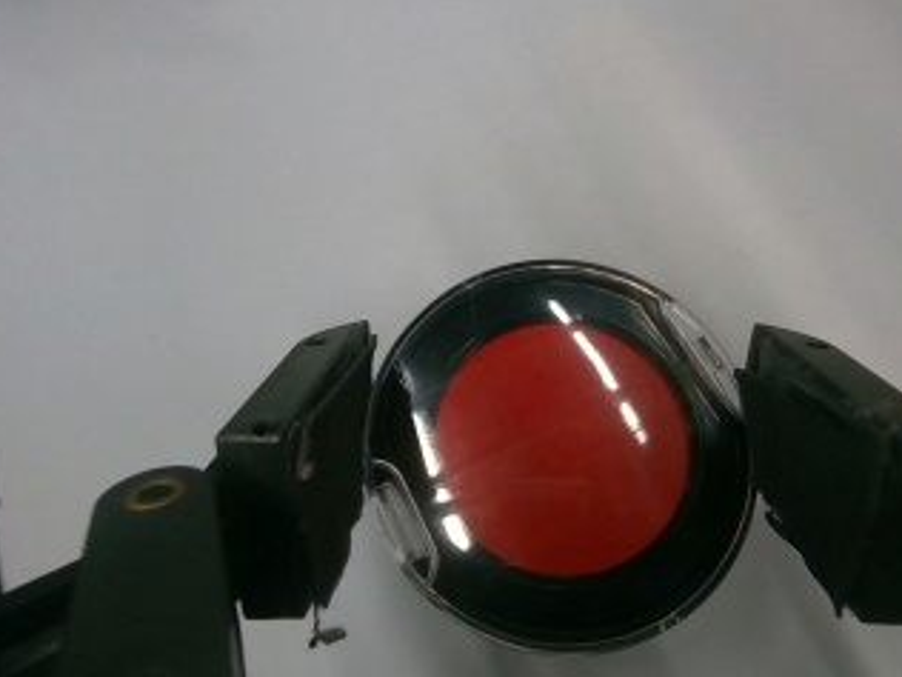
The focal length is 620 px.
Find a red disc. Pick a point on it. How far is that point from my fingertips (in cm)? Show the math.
Where the fingertips would meet: pixel (544, 369), depth ≈ 11.2 cm
Red disc: pixel (560, 441), depth ≈ 8.3 cm
Ahead = object depth - fingertip depth = 8.3 - 11.2 = -2.9 cm
Right of the fingertips ≈ 0.0 cm
Down from the fingertips ≈ 0.8 cm
Distance = √(ahead² + right² + down²) = √((-2.9)² + 0.0² + 0.8²) = 3.0 cm
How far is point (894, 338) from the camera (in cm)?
16.0
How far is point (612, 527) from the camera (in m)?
0.079
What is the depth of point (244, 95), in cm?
18.7
